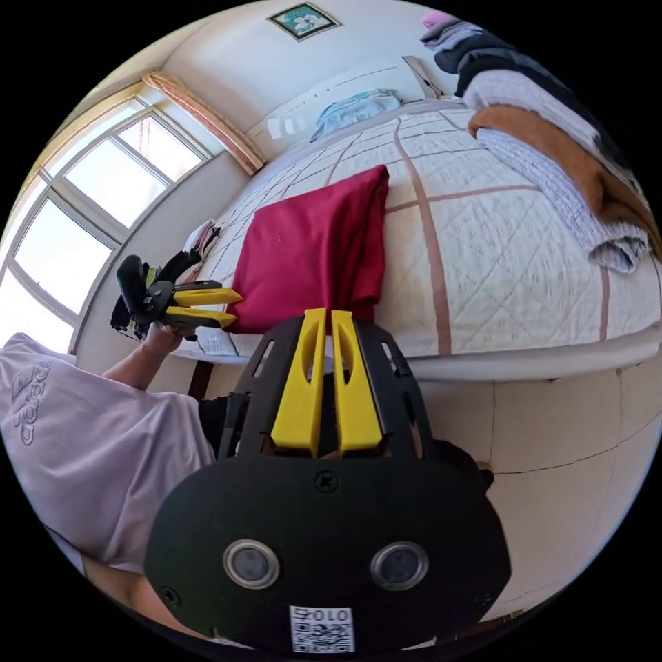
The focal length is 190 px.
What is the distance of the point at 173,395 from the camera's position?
312 mm

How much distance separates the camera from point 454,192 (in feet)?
0.534

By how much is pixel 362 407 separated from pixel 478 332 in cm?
14.6

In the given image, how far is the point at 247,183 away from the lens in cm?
148.4

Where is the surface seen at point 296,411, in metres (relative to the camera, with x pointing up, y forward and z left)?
(-0.027, 0.068, 0.013)

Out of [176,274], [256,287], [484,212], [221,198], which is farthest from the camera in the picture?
[221,198]

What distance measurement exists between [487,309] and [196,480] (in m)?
0.210

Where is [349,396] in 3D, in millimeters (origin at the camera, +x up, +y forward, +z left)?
(-23, 73, -7)

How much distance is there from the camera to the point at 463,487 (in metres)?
0.040

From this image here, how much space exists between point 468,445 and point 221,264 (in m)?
0.933

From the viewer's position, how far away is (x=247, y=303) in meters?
0.255

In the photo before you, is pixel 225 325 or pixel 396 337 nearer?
pixel 396 337

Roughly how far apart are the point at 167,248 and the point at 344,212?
1.635 metres

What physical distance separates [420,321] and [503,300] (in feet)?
0.262

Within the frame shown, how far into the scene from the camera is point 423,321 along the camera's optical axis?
0.170 m

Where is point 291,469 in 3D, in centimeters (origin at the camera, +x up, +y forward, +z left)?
(-3.8, 4.7, 1.1)

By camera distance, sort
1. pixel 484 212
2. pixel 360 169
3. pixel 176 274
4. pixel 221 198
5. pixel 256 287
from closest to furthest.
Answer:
pixel 484 212 → pixel 256 287 → pixel 360 169 → pixel 176 274 → pixel 221 198

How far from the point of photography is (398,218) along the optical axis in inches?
7.63

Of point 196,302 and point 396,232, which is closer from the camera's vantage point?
point 396,232

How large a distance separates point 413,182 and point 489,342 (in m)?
0.234

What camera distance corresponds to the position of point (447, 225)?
0.154m

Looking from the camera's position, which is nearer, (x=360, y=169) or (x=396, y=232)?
(x=396, y=232)

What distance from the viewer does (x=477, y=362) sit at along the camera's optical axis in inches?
7.08
